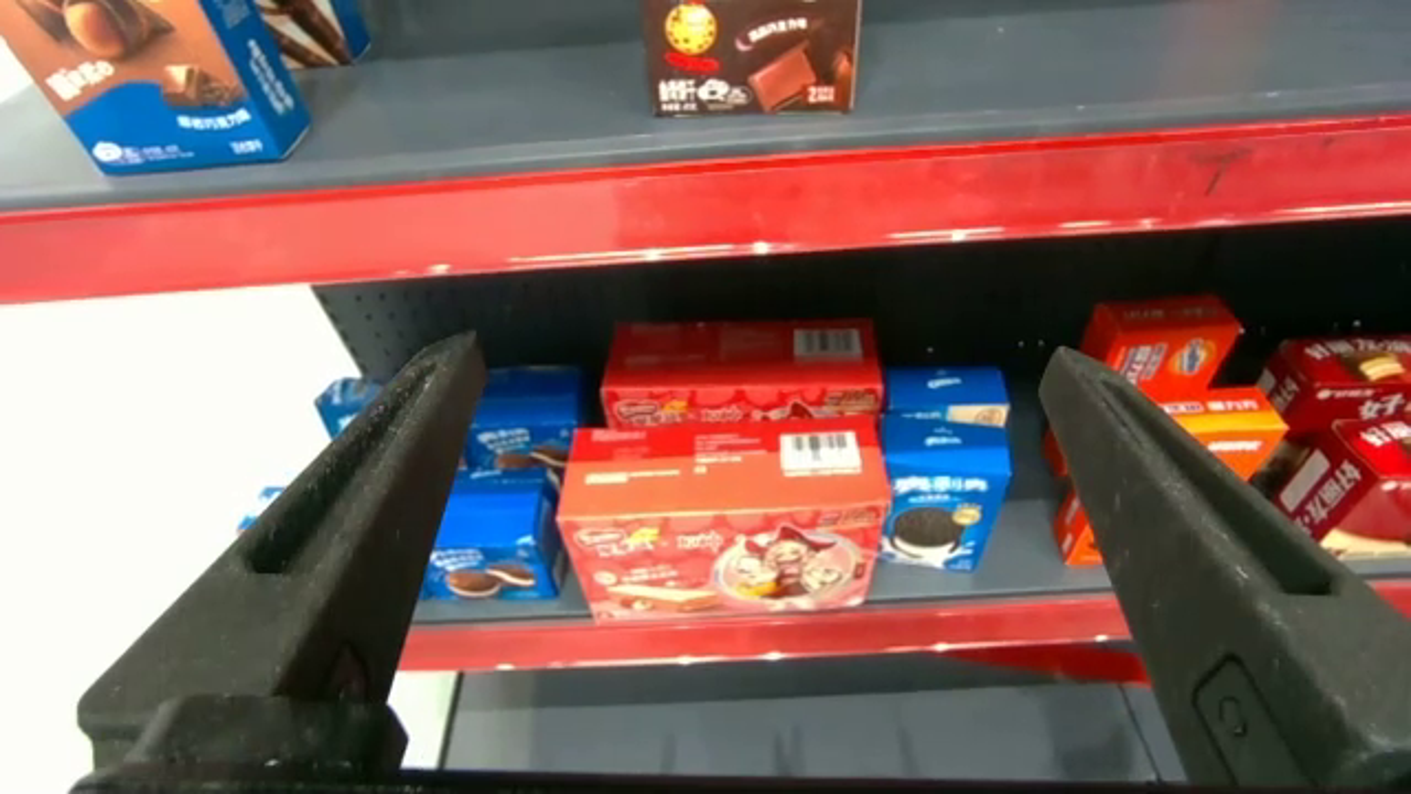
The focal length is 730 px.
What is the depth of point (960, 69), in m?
0.335
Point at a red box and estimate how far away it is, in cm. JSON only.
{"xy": [722, 517], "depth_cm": 48.7}
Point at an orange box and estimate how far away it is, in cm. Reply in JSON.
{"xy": [1162, 340], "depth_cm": 55.5}
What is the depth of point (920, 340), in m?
0.727
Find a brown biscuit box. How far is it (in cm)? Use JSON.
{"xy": [746, 56], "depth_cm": 30.0}
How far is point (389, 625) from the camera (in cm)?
9.2
